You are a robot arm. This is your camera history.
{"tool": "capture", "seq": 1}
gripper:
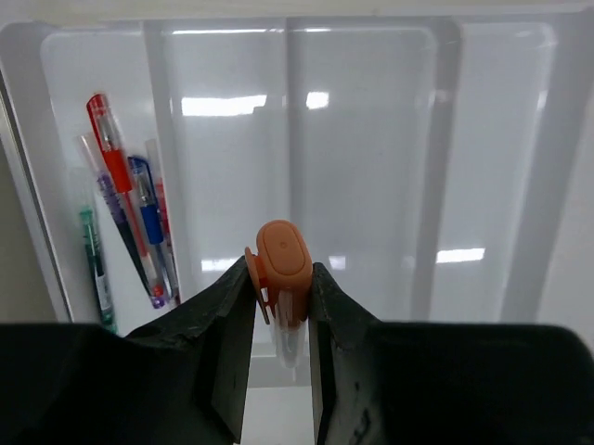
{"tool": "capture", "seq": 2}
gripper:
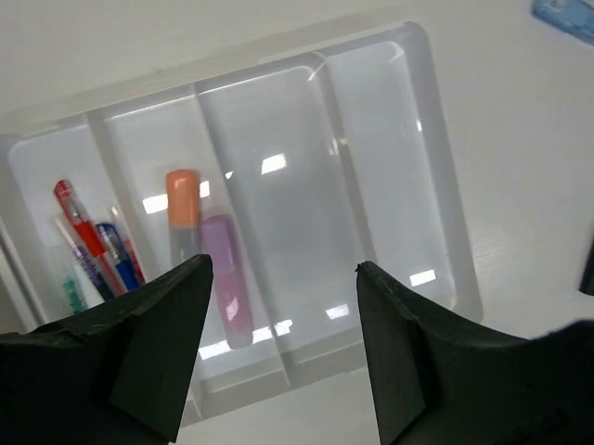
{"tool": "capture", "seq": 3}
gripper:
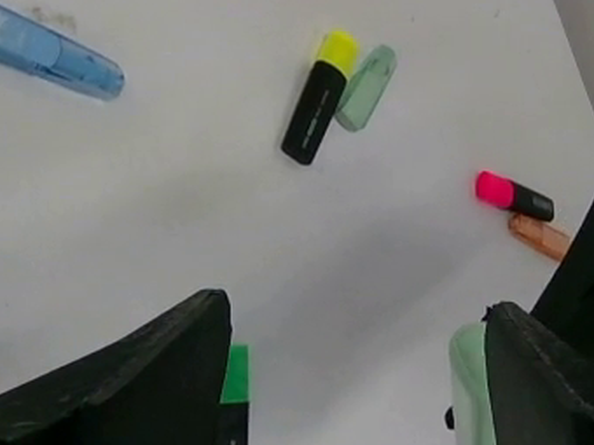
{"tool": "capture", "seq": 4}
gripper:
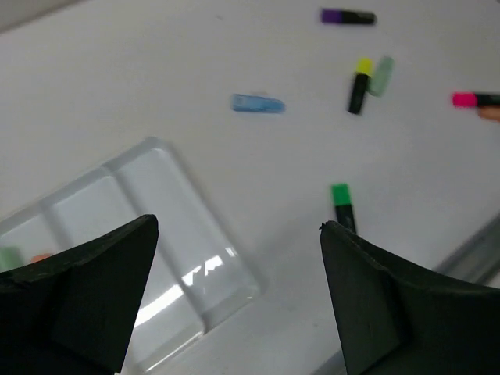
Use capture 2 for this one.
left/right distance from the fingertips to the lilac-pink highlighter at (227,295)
5.5 cm to the left or so.
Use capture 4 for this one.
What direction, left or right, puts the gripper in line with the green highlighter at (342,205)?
Right.
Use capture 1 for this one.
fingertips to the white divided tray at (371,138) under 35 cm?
Yes
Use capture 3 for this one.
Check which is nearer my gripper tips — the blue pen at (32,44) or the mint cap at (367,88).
The blue pen.
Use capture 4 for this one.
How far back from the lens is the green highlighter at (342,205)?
That's 45.9 cm.
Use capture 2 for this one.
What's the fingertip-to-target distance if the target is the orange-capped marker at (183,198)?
17.0 cm, roughly.
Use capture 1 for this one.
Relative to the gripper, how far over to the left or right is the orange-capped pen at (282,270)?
Probably 0.1 cm to the right.
